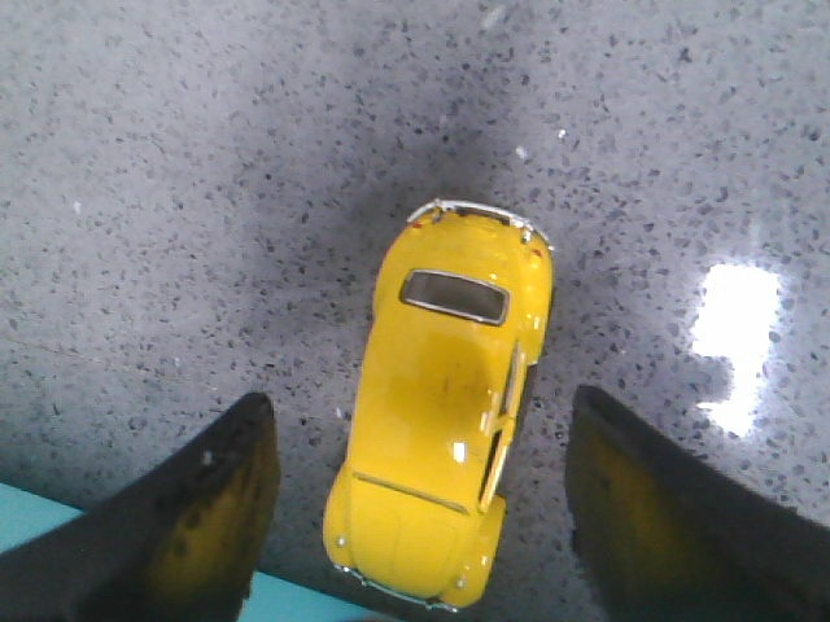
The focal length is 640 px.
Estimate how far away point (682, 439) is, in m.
0.170
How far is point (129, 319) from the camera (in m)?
0.206
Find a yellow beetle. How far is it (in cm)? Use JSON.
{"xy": [464, 279], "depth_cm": 14.7}
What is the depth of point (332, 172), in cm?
18.8
